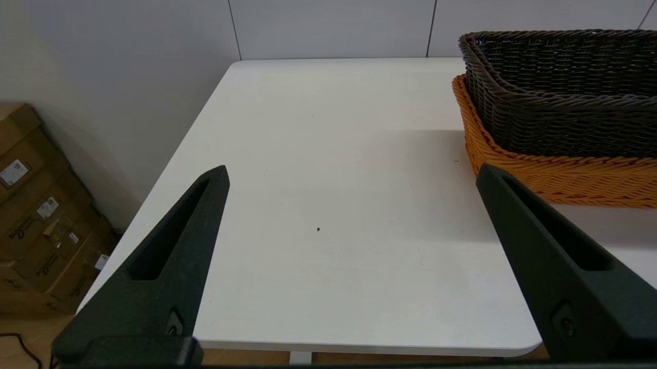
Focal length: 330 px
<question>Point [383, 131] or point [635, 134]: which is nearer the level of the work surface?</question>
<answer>point [383, 131]</answer>
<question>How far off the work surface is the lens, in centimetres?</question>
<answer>28.9cm</answer>
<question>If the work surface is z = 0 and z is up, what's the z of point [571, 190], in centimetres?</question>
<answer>3.0cm</answer>
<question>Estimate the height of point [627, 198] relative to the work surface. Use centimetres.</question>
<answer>1.5cm</answer>
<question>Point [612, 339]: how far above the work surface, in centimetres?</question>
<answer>22.3cm</answer>
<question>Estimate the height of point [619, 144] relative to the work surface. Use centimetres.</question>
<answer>9.0cm</answer>
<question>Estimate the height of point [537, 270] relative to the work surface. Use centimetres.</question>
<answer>21.2cm</answer>
